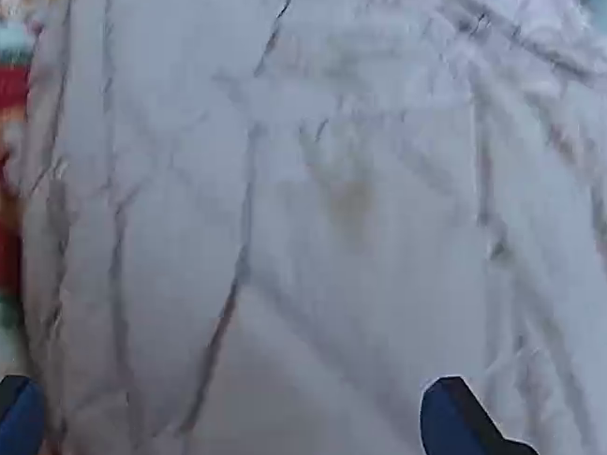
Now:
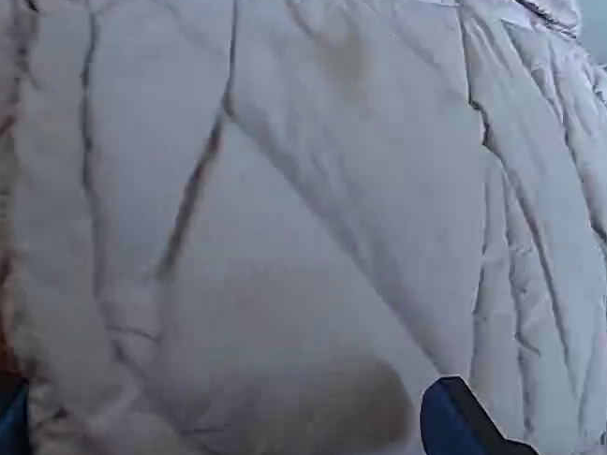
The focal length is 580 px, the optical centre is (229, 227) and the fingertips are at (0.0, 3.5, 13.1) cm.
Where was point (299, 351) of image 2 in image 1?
out of view
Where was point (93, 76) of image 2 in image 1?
[121, 267]
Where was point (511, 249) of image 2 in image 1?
[521, 354]
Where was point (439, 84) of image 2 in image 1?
[446, 205]
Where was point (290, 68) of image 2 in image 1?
[299, 220]
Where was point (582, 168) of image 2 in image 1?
out of view
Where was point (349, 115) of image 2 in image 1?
[355, 258]
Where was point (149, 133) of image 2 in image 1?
[171, 313]
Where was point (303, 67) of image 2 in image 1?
[311, 216]
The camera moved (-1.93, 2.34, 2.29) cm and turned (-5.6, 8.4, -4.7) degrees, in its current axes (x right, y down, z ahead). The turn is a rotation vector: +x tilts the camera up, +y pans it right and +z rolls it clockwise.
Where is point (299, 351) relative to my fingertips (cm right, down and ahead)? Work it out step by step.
In image 1: out of view, so can't triangulate
Depth by eye ≈ 11.1 cm
Right of the camera = (x − centre x) × depth / focal length = (299 − 229) × 11.1 / 580 = 1.3 cm
Down from the camera = (y − centre y) × depth / focal length = (351 − 227) × 11.1 / 580 = 2.4 cm
Offset = (right, down, depth) − fingertips = (1.3, 2.4, 11.1) − (0.0, 3.5, 13.1) = (1.3, -1.1, -2.0) cm
Would closing now pinch that exact spot? maybe
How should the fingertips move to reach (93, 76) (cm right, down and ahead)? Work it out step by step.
In image 1: (121, 267)
Lens distortion: small
With the camera's turn undone = (121, 267) rotated by (5.6, -8.4, 4.7) degrees = (29, 198)
Parallax in y = 198 − 76 = 122 px
Pixels from centre = 198 − 227 = -29 px
Depth = (focal length × move down − pixels from centre × move ahead) / parallax = (580 × 2.34 − (-29) × 2.29) / 122 = (1357.2 − (-66.41)) / 122 = 1423.61 / 122 = 11.7 cm
Right of the camera ≈ -2.9 cm
Down from the camera ≈ -3.2 cm
Offset = (right, down, depth) − fingertips = (-2.9, -3.2, 11.7) − (0.0, 3.5, 13.1) = (-2.9, -6.7, -1.4) cm
Would closing now pinch that exact spot? no
